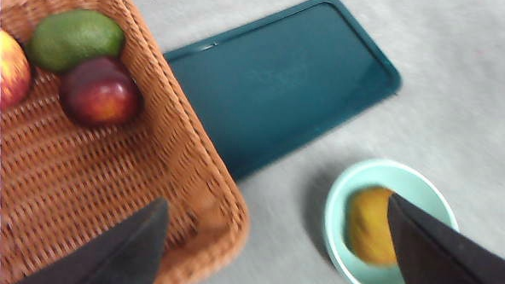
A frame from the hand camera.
Question: Determine the left-right offset of the avocado from the fingertips. In cm, please. Return JSON. Count right as positive.
Answer: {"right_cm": -17.8}

Question: Where is the avocado vertically relative to where my hand is pointing, in the wrist camera image (cm)? Return JSON. Positive means up.
Answer: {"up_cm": 1.3}

Question: Looking down the gripper's axis, how far ahead of the tips is the avocado (cm)? Return JSON.
Answer: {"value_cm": 23.5}

Question: Find: distance between gripper tips and the teal plate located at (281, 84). In cm, please. Return JSON.
Answer: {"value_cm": 31.8}

